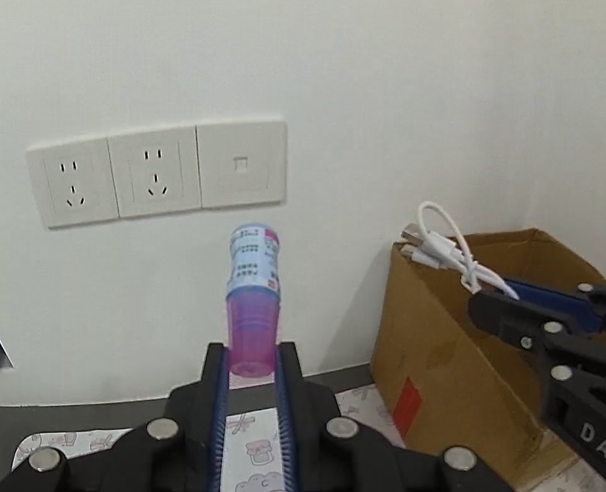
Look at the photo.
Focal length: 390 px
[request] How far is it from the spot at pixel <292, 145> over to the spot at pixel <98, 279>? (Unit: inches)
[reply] 9.8
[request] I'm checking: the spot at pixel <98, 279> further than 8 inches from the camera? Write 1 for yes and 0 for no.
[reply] 1
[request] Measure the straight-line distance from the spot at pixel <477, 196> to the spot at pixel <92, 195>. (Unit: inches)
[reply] 18.1
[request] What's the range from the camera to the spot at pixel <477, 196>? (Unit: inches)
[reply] 18.7
